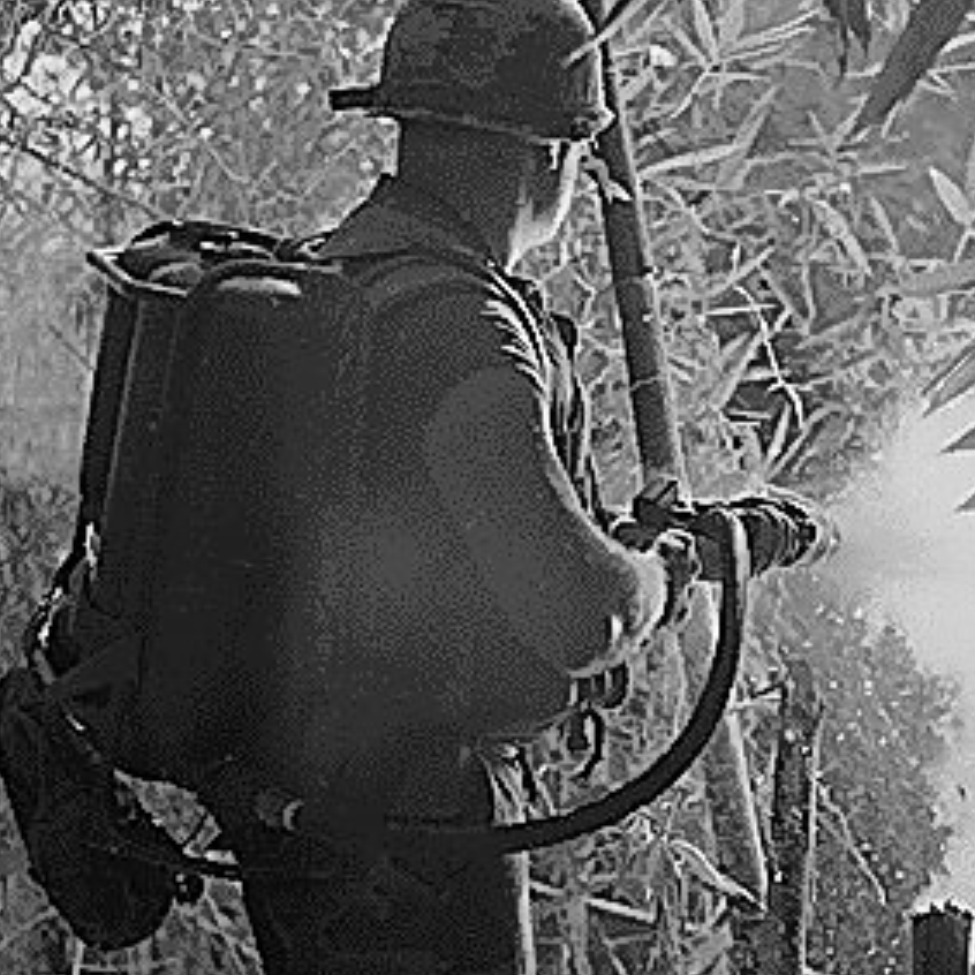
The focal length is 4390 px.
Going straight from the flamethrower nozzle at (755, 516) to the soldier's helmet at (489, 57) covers 1.9 feet.
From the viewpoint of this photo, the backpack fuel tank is 15.3 feet away.
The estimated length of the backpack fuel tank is 1.9 feet.
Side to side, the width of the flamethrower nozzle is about 0.3 feet.
